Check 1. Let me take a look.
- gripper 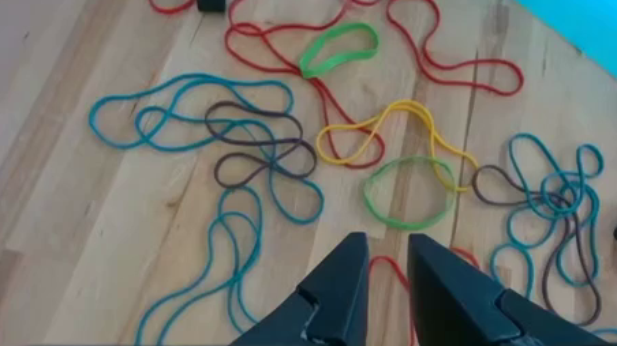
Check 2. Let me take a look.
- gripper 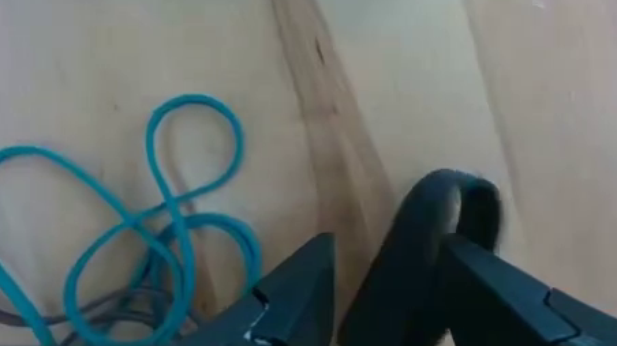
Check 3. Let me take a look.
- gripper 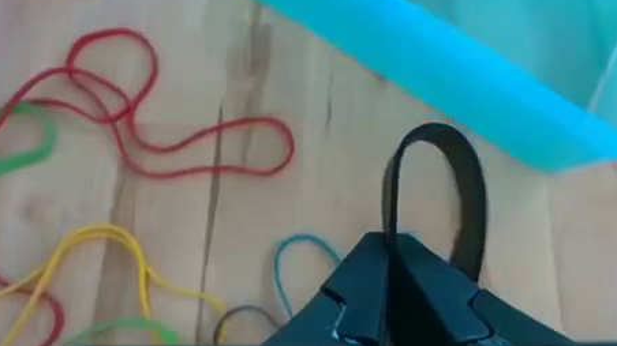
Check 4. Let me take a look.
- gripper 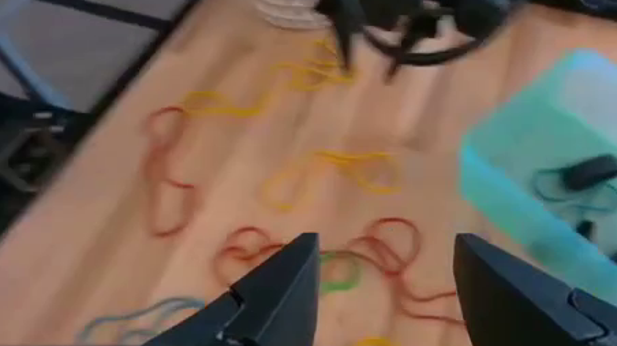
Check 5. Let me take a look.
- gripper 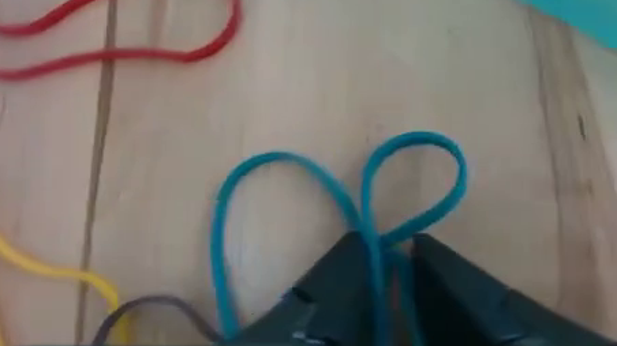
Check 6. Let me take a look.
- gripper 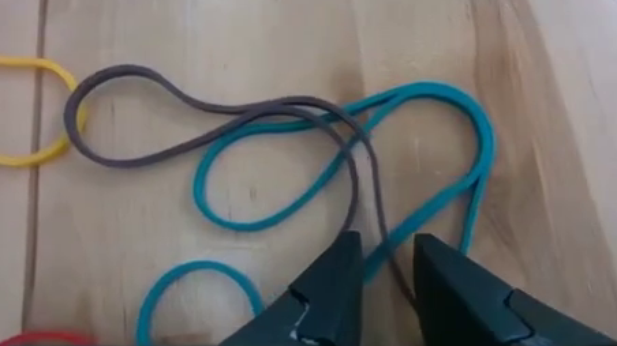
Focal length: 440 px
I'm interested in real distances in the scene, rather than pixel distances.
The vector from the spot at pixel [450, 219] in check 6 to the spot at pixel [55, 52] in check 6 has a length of 111 millimetres.
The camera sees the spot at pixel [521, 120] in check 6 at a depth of 114 millimetres.
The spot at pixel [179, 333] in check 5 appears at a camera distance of 109 millimetres.
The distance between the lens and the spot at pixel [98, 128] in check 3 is 226 millimetres.
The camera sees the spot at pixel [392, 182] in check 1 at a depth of 297 millimetres.
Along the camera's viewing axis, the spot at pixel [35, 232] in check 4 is 390 millimetres out.
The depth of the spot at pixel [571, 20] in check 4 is 521 millimetres.
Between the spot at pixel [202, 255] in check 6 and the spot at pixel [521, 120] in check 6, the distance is 89 millimetres.
